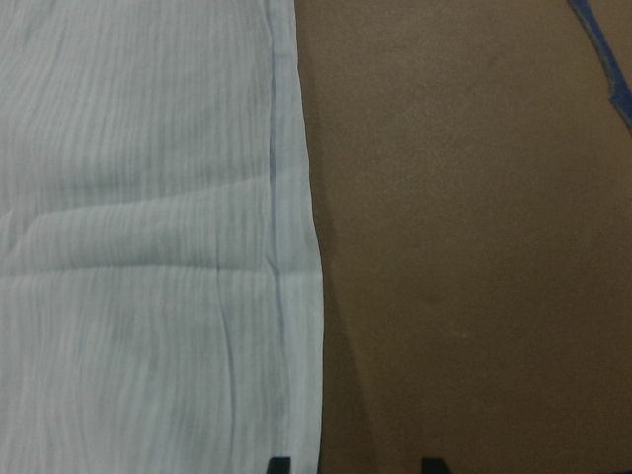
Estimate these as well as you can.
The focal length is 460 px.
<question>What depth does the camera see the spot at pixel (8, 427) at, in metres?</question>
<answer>0.177 m</answer>
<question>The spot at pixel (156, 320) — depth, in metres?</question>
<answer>0.183 m</answer>
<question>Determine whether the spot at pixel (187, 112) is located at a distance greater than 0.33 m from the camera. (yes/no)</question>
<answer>No</answer>
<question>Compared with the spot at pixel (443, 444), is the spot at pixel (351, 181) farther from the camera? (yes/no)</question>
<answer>Yes</answer>
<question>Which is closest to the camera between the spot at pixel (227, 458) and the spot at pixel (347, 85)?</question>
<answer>The spot at pixel (227, 458)</answer>
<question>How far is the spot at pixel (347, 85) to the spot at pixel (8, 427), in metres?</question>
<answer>0.201 m</answer>
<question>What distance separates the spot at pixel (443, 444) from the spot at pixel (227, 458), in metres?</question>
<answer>0.075 m</answer>
